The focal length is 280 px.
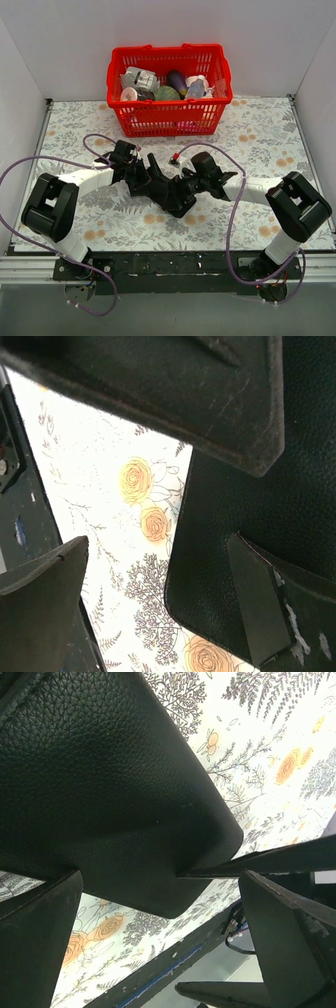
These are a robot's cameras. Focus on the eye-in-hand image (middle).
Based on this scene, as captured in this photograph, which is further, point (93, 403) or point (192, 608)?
point (192, 608)

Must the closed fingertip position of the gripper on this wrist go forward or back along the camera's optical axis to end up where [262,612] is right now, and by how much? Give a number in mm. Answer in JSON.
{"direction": "back", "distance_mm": 47}

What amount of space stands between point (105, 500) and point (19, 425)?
0.18 metres

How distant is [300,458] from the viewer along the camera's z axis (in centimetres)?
13.1

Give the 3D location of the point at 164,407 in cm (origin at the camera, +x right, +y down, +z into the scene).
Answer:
(-0.1, -2.5, 7.2)

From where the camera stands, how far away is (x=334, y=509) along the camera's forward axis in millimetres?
123

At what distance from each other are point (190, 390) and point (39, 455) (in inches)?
11.09

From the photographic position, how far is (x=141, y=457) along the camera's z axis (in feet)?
0.73

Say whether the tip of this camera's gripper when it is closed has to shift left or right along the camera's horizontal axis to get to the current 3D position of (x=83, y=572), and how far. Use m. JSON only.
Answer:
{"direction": "left", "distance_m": 0.038}

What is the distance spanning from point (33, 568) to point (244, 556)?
0.09 m

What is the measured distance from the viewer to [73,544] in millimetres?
124

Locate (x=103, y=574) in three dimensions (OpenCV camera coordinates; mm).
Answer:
(-58, 64, 246)

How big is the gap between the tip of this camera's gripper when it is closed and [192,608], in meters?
0.05

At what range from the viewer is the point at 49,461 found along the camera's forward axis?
0.966 feet

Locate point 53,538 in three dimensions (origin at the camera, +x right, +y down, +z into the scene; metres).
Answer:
(-0.125, 0.038, 0.296)

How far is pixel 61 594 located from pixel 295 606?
8.4 centimetres

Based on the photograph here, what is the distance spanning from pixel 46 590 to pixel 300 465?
12.1 cm

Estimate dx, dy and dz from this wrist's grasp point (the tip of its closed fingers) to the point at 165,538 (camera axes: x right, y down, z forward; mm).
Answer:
(3, 5, 59)

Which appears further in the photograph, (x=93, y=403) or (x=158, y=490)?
(x=158, y=490)

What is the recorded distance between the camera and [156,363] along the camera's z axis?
0.07 m

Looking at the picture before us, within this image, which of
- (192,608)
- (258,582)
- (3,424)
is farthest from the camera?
(3,424)

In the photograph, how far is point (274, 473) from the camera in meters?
0.14

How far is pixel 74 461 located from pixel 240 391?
228 mm

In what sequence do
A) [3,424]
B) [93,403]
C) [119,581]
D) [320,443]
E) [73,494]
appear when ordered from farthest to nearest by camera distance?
[3,424], [73,494], [119,581], [320,443], [93,403]

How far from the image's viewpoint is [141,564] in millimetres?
222

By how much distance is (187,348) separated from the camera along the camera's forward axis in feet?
0.21

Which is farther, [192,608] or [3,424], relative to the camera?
[3,424]
